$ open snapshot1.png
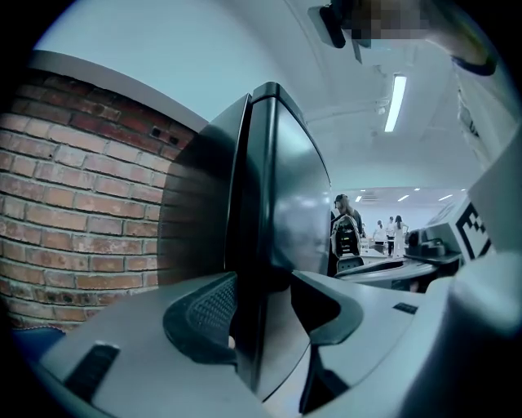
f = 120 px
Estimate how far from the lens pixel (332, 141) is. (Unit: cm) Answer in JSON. {"answer_cm": 231.5}
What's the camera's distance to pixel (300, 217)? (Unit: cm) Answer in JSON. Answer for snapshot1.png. {"answer_cm": 12.1}
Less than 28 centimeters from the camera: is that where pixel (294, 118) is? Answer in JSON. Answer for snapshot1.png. {"answer": true}
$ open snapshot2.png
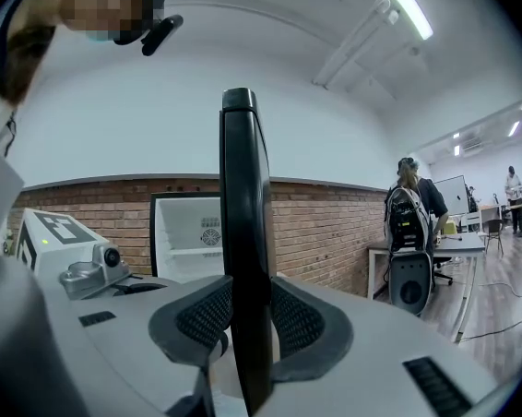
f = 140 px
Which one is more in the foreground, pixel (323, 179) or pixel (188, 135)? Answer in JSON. {"answer": "pixel (188, 135)"}
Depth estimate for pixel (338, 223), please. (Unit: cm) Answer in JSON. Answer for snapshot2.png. {"answer_cm": 123.3}
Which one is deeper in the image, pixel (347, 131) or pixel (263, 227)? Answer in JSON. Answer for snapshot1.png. {"answer": "pixel (347, 131)"}
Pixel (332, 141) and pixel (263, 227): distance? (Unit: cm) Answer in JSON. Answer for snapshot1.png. {"answer_cm": 312.2}
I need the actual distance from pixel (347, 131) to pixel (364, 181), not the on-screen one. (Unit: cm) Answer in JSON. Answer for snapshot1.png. {"answer_cm": 132.7}
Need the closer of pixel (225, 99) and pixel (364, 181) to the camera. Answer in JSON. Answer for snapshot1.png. {"answer": "pixel (225, 99)"}
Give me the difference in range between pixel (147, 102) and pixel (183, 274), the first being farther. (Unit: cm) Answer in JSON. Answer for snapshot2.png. {"answer_cm": 10.9}
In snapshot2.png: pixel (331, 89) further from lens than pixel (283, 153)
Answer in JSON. {"answer": true}
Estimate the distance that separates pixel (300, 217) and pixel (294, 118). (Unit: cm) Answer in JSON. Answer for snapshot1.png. {"answer_cm": 11.2}
